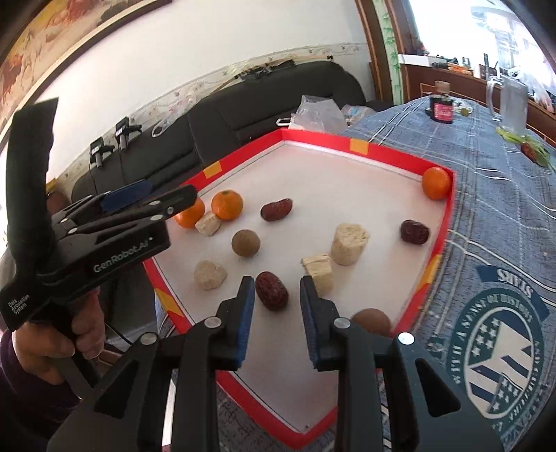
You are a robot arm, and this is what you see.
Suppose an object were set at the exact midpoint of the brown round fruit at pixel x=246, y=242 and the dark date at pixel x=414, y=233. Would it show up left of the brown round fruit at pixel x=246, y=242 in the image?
no
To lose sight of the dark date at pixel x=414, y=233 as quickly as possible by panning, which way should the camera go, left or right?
left
